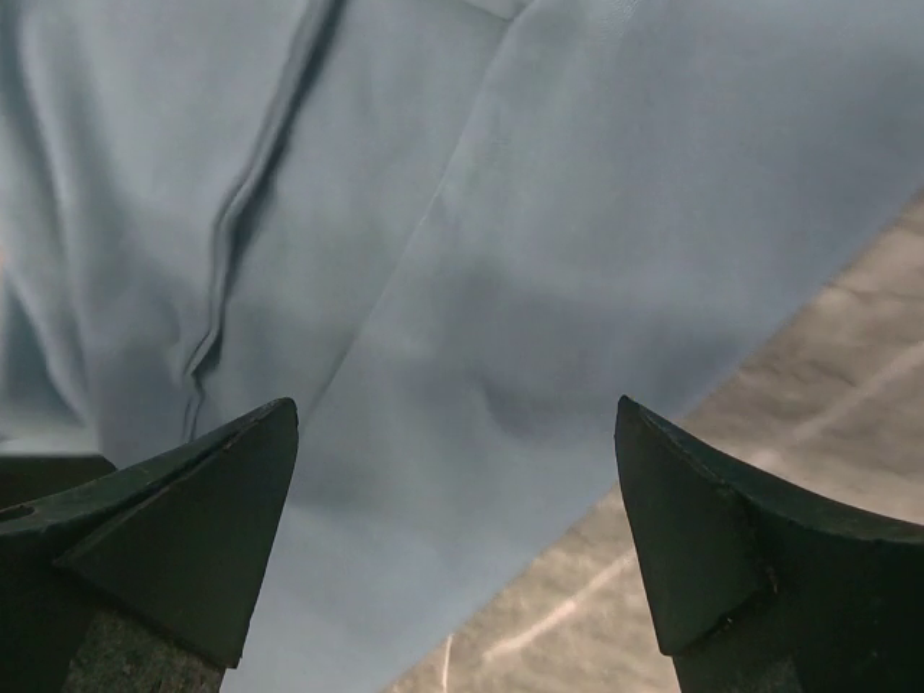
Where does the grey-blue cloth at column 448, row 223 sit laterally compared with the fingertips, in cm?
left: 0.3 cm
Looking at this photo, what's the depth of the grey-blue cloth at column 448, row 223, in cm?
17.3 cm
